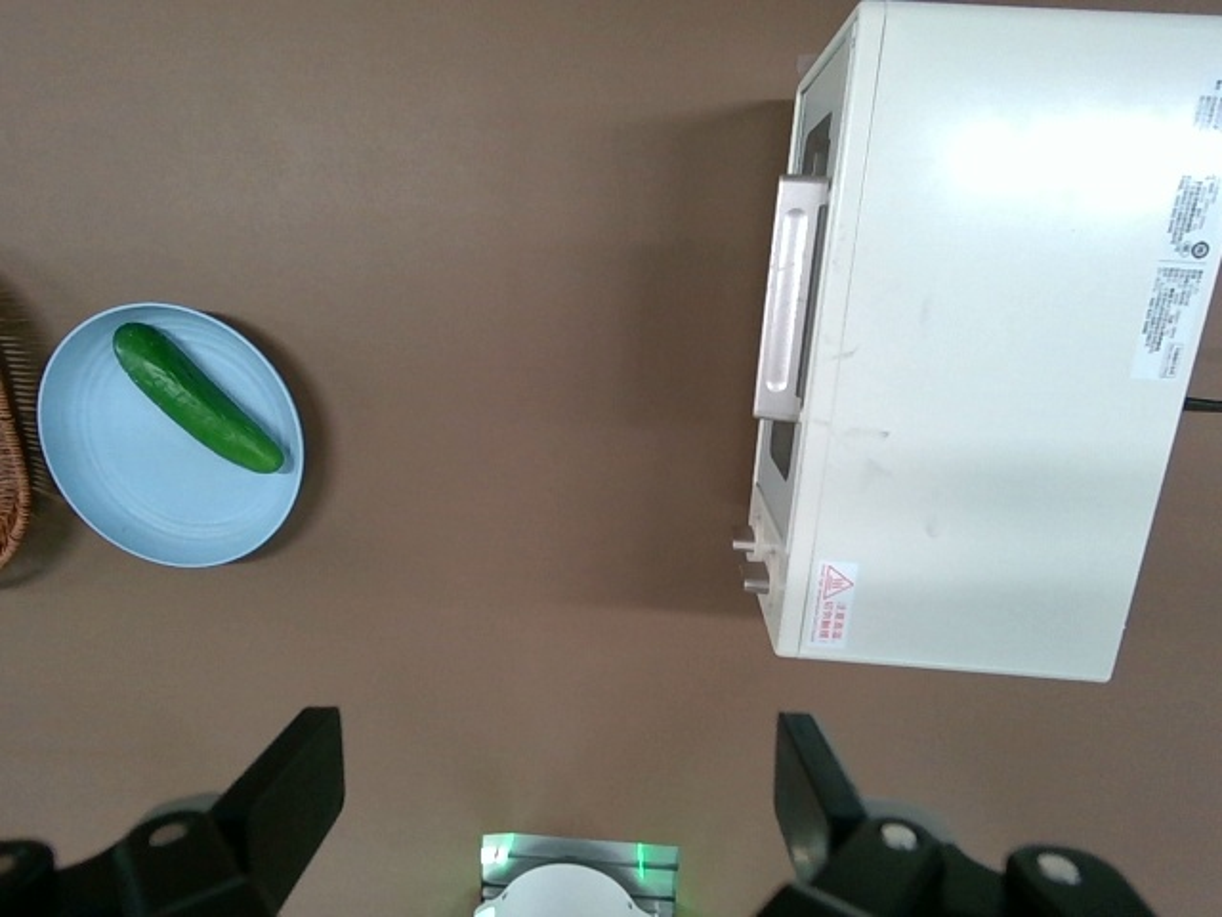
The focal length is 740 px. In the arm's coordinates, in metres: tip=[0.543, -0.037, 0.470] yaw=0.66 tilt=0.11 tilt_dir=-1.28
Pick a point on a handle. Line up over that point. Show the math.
Handle: at (799, 195)
Spot straight below the gripper: (631, 395)
Error right in the picture ≈ 0.096 m
Error up in the picture ≈ 0.134 m
Picture right, in the arm's axes = (cos(yaw), sin(yaw)) = (cos(0.66), sin(0.66)) = (0.790, 0.613)
Picture up, in the arm's axes = (-sin(yaw), cos(yaw)) = (-0.613, 0.790)
Move = error right * picture right + error up * picture up = 0.096 * (0.790, 0.613) + 0.134 * (-0.613, 0.790) = (-0.006, 0.165) m
New position = tip + move = (0.543, -0.037) + (-0.006, 0.165) = (0.537, 0.128) m
Length of the move = sqrt((-0.006)^2 + 0.165^2) = 0.165 m
Lined up before the move (within 0.02 m)? 0.165 >= 0.02, so no
